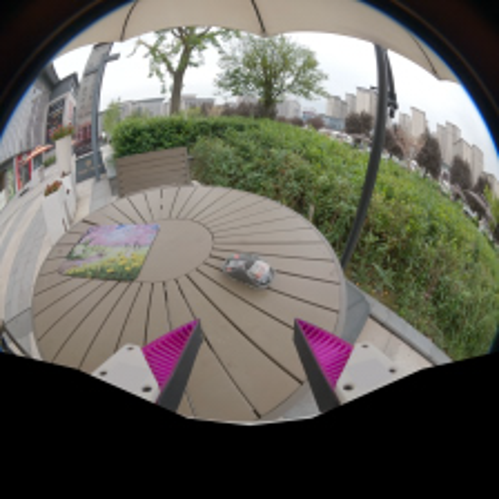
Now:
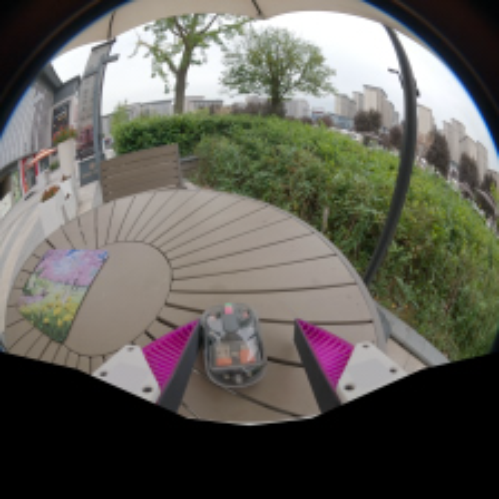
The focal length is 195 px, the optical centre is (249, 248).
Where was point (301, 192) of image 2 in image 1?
[290, 191]
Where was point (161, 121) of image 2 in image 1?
[159, 121]
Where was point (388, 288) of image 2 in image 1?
[368, 275]
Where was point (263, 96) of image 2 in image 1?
[256, 98]
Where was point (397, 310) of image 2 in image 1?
[377, 295]
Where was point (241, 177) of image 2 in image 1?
[235, 177]
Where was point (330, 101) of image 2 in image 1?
[322, 103]
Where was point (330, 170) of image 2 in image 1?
[317, 172]
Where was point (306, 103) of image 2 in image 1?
[297, 104]
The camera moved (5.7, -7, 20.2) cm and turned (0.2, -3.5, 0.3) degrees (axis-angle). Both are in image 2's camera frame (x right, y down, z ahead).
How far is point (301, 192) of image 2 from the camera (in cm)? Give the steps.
Match in image 1: (290, 191)
Lens distortion: small
Without the rotation = (290, 191) rotated by (-0.2, 3.5, -0.3) degrees = (302, 191)
Disparity in x = 302 - 301 = 1 px, too small to triangulate
Depth ~ 173.0 cm
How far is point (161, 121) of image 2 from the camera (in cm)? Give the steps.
Match in image 1: (159, 121)
Lens distortion: too large to triangulate
Depth ~ 262.9 cm
